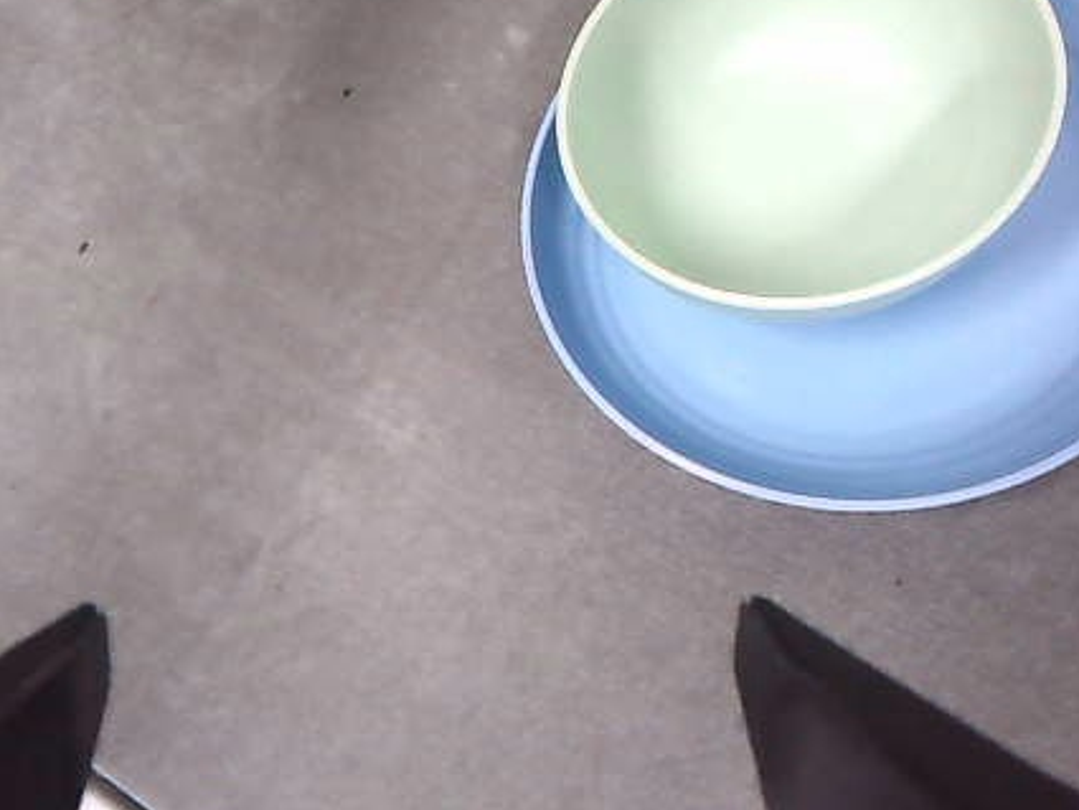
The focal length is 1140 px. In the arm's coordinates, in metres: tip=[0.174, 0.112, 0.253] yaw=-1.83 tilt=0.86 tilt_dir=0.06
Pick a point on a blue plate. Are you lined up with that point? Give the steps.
Blue plate: at (950, 394)
Going straight down, the gripper lands at: (698, 803)
Offset right in the picture ≈ 0.083 m
Offset up in the picture ≈ 0.112 m
Picture right, in the arm's axes = (cos(yaw), sin(yaw)) = (cos(-1.83), sin(-1.83)) = (-0.256, -0.967)
Picture up, in the arm's axes = (-sin(yaw), cos(yaw)) = (0.967, -0.256)
Move = offset right · picture right + offset up · picture up = 0.083 · (-0.256, -0.967) + 0.112 · (0.967, -0.256) = (0.087, -0.109) m
Target = tip + move = (0.174, 0.112) + (0.087, -0.109) = (0.261, 0.003) m
Distance to move = √(0.087² + (-0.109)²) = 0.139 m
Lined up (within 0.02 m)? 0.139 ≥ 0.02, so no
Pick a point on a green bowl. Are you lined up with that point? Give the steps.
Green bowl: at (816, 90)
Going straight down, the gripper lands at: (698, 803)
Offset right in the picture ≈ 0.060 m
Offset up in the picture ≈ 0.226 m
Picture right, in the arm's axes = (cos(yaw), sin(yaw)) = (cos(-1.83), sin(-1.83)) = (-0.256, -0.967)
Picture up, in the arm's axes = (-sin(yaw), cos(yaw)) = (0.967, -0.256)
Move = offset right · picture right + offset up · picture up = 0.060 · (-0.256, -0.967) + 0.226 · (0.967, -0.256) = (0.203, -0.116) m
Target = tip + move = (0.174, 0.112) + (0.203, -0.116) = (0.377, -0.004) m
Distance to move = √(0.203² + (-0.116)²) = 0.234 m
Lined up (within 0.02 m)? 0.234 ≥ 0.02, so no
